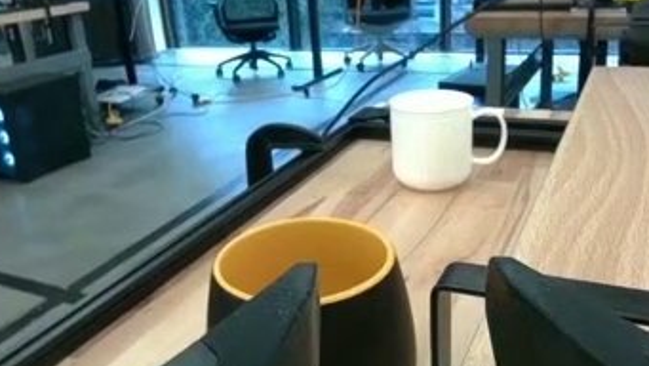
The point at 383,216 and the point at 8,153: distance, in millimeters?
Estimated: 3226 millimeters.
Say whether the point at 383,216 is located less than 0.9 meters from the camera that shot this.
yes
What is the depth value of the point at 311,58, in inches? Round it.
209 inches from the camera.
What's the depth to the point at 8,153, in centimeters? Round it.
The camera is 331 centimeters from the point at 8,153.
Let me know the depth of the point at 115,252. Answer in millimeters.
The depth is 2544 millimeters.
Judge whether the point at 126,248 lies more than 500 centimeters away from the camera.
no
